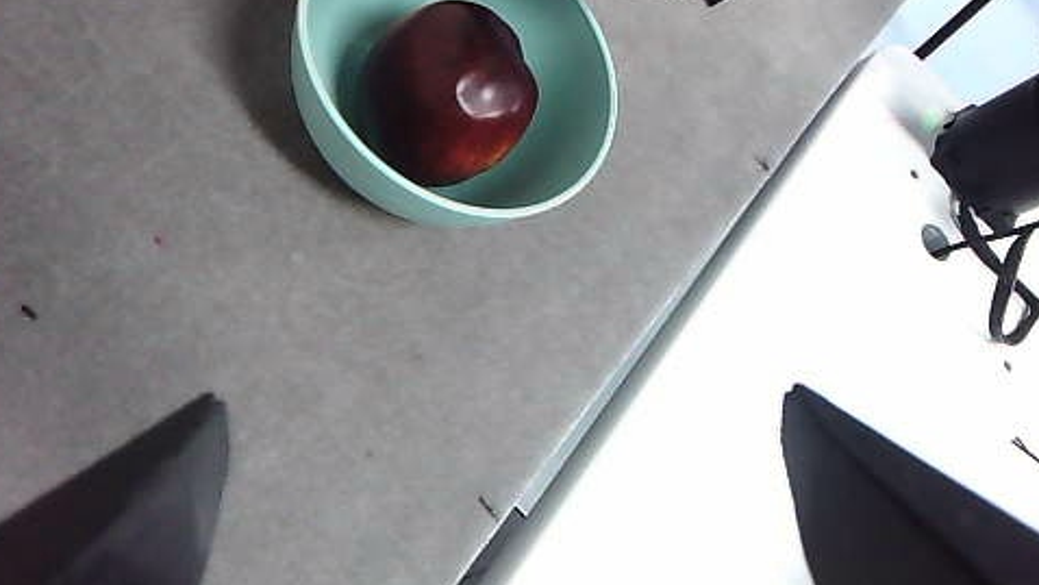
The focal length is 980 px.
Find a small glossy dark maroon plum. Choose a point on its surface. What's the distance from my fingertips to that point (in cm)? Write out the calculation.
Where the fingertips would meet: at (515, 417), depth ≈ 12.3 cm
Small glossy dark maroon plum: at (451, 81), depth ≈ 33.5 cm
Ahead = object depth − fingertip depth = 33.5 − 12.3 = 21.2 cm
Right of the fingertips ≈ -2.0 cm
Down from the fingertips ≈ -6.3 cm
Distance = √(ahead² + right² + down²) = √(21.2² + (-2.0)² + (-6.3)²) = 22.2 cm
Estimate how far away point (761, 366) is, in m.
0.428
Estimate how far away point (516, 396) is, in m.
0.366
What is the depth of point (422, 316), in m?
0.360
